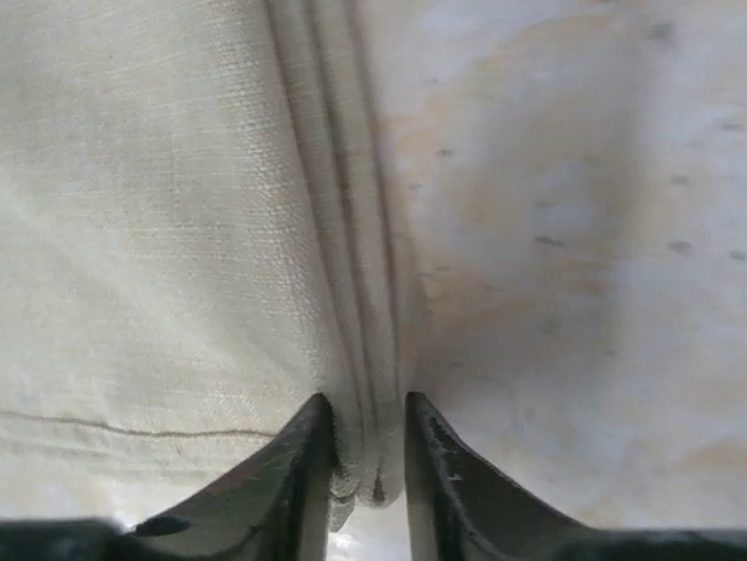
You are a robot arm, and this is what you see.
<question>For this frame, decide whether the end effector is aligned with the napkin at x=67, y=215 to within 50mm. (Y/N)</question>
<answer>N</answer>
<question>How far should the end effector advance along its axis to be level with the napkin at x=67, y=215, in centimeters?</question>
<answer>4.8cm</answer>
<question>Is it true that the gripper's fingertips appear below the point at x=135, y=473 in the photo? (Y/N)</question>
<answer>N</answer>
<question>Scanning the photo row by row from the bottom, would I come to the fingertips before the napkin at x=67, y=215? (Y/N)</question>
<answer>Y</answer>
